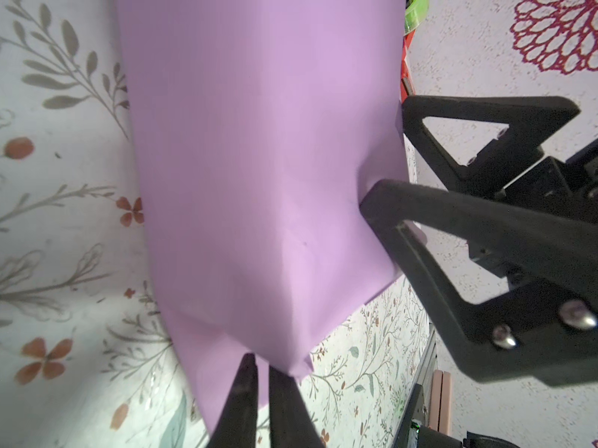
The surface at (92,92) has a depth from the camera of 8.2 cm.
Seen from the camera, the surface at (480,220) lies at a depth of 8.6 cm.
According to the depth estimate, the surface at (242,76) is 6.1 cm from the camera.
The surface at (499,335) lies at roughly 9.4 cm from the camera.
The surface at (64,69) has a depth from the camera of 7.5 cm.
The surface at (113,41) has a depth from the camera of 8.8 cm.
